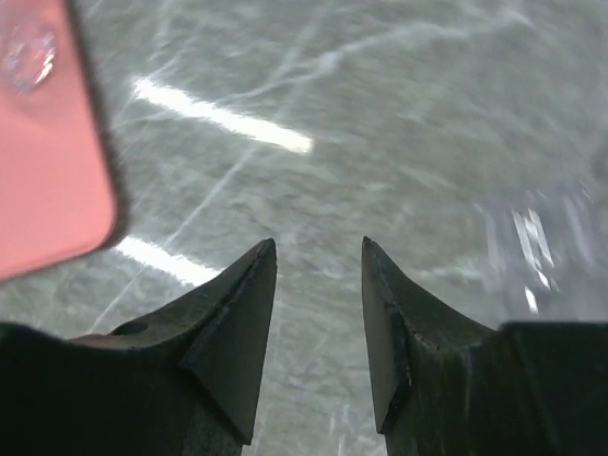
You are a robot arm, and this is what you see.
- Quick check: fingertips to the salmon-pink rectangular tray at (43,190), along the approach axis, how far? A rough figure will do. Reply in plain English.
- Estimated 6 inches.
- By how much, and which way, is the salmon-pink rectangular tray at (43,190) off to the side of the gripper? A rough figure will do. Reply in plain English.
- Should be 9 inches to the left.
